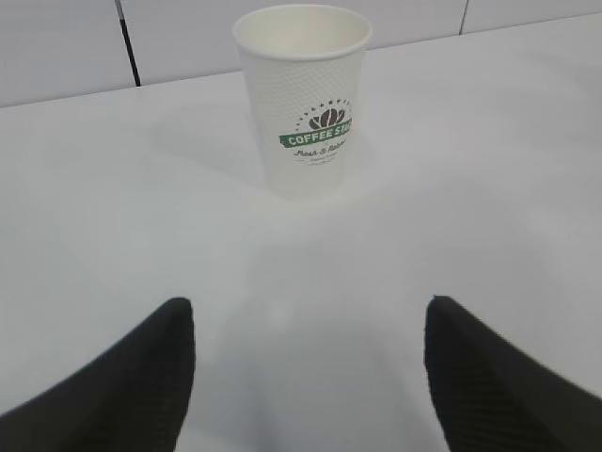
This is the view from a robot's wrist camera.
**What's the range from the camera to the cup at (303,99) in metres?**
The camera is 0.278 meters from the cup at (303,99).

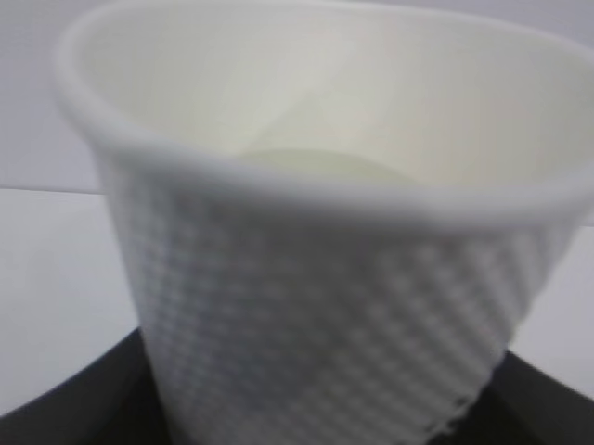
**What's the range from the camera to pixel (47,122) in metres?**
The camera is 0.298 meters from pixel (47,122).

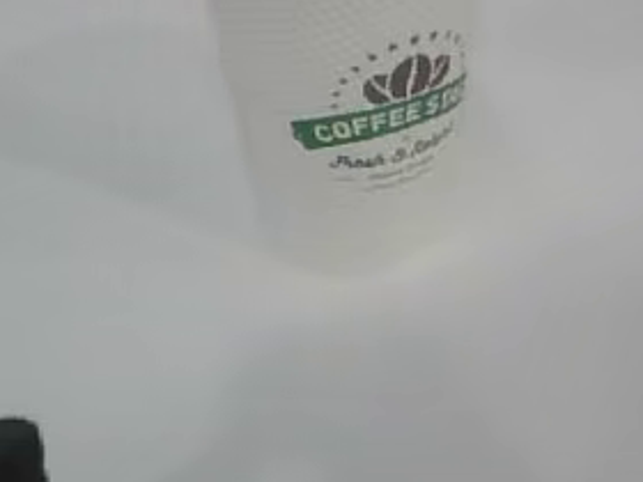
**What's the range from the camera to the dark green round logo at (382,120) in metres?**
The camera is 0.298 meters from the dark green round logo at (382,120).

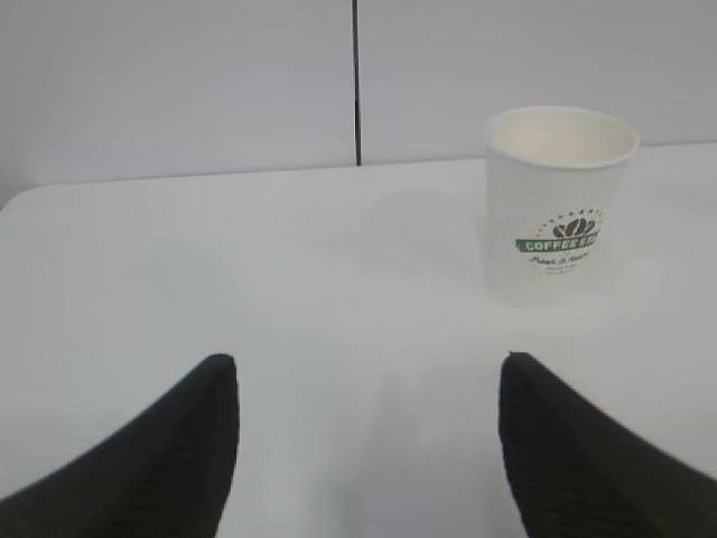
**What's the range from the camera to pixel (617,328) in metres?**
The camera is 0.356 meters from pixel (617,328).

